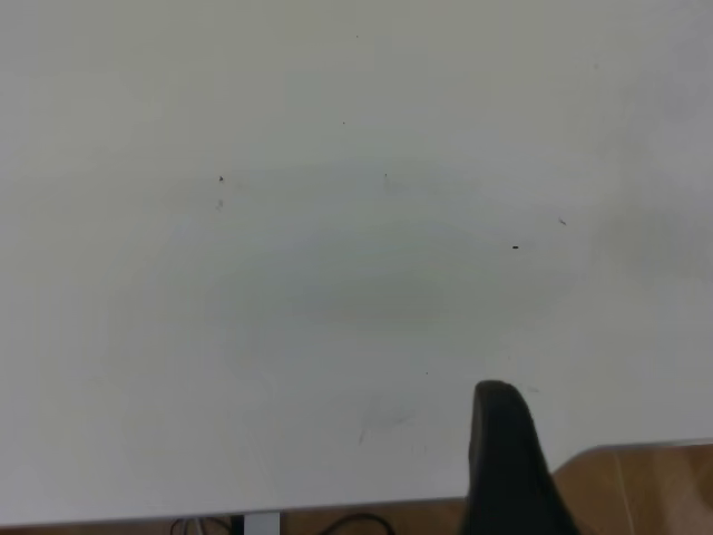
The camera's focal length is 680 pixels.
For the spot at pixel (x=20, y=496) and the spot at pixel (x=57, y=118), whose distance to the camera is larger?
The spot at pixel (x=57, y=118)
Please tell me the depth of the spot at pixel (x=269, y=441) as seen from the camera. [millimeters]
Approx. 416 millimeters
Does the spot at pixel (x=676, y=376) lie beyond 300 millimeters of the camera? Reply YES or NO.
YES
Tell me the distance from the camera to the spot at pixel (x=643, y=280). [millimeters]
Approx. 450 millimeters
